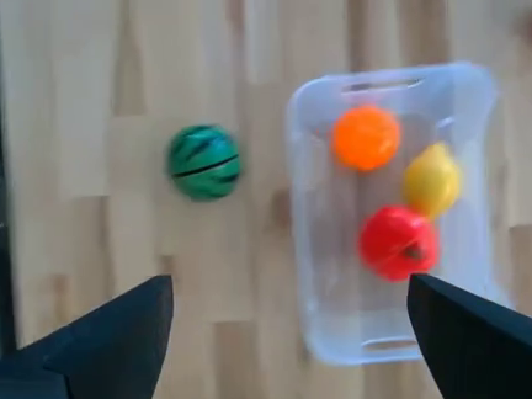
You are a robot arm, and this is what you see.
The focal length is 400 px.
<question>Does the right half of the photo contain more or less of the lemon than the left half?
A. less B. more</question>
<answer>B. more</answer>
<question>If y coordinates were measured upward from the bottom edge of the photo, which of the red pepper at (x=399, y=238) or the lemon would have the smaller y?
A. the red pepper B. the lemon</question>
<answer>A. the red pepper</answer>
